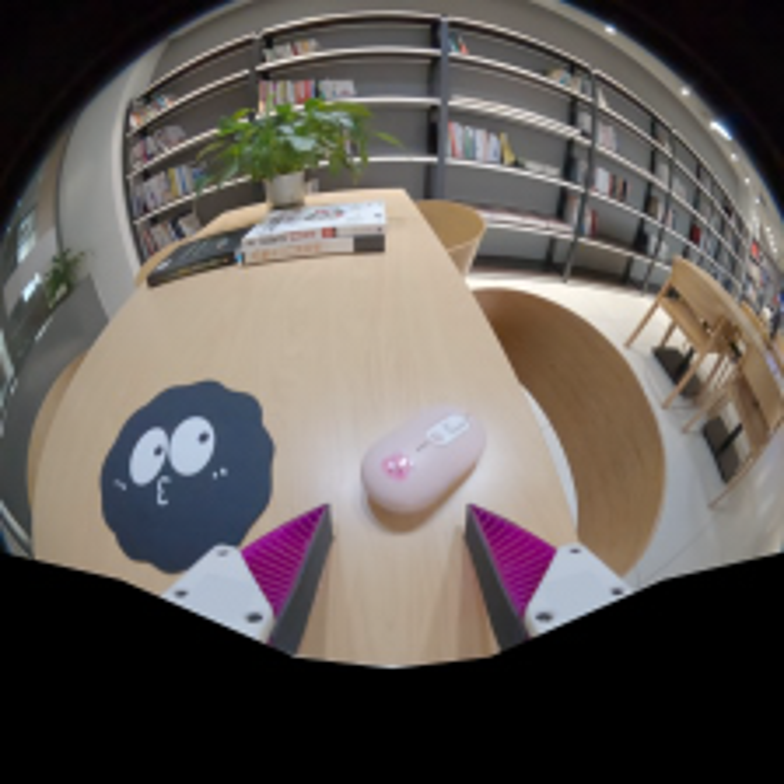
**Question:** The potted plant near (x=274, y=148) is the destination. Which way should the mouse be pushed: left or right?
**Answer:** Left.

**Question:** If the robot picked up the mouse, which way would it have to carry it in the image to reach the potted plant, down or up?
**Answer:** Up.

**Question:** Quick check: is the mouse more than 7.7 cm wide?
**Answer:** No.

**Question:** Destination is the mouse. Moving the potted plant there: closer to the camera or farther from the camera?
**Answer:** Closer.

